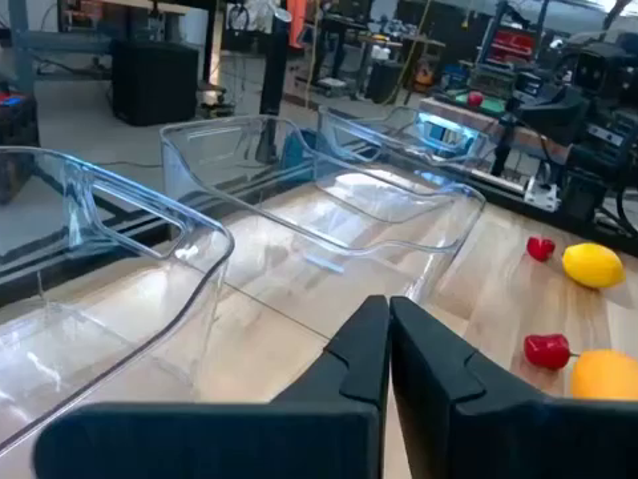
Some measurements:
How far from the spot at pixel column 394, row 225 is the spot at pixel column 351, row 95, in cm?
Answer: 457.8 cm
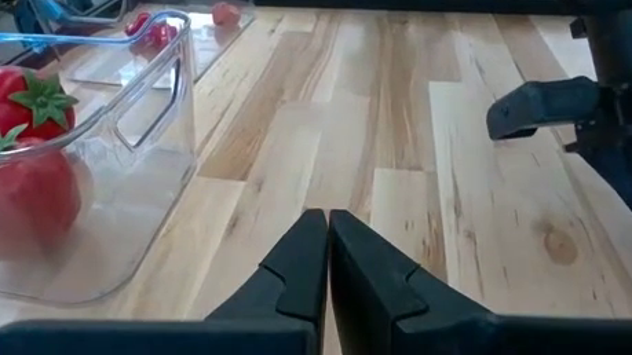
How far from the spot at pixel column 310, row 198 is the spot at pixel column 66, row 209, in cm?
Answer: 14.8 cm
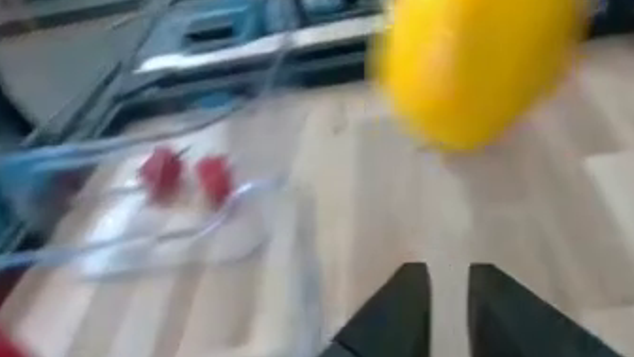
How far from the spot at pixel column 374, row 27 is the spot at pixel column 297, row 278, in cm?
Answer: 37.9 cm
